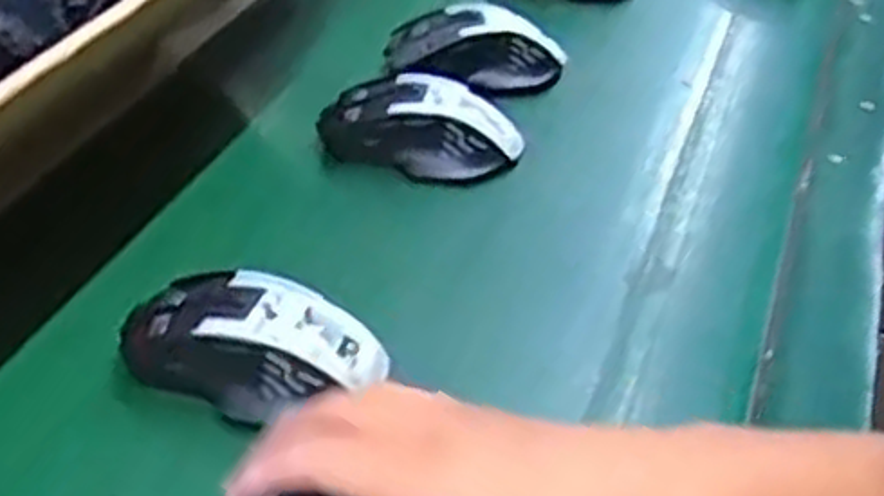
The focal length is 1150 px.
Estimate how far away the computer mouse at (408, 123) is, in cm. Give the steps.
Endpoints: (325, 107), (522, 155)
Physical size ≈ 11.9 cm
Size in the image = √((522 - 325)² + (155 - 107)²) = 203 px
Depth = focal length × physical size / size in the image = 1150 × 11.9 / 203 = 67.4 cm
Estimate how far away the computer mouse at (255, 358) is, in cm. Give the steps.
Endpoints: (161, 289), (382, 380)
Physical size ≈ 10.6 cm
Size in the image = √((382 - 161)² + (380 - 289)²) = 239 px
Depth = focal length × physical size / size in the image = 1150 × 10.6 / 239 = 51.0 cm
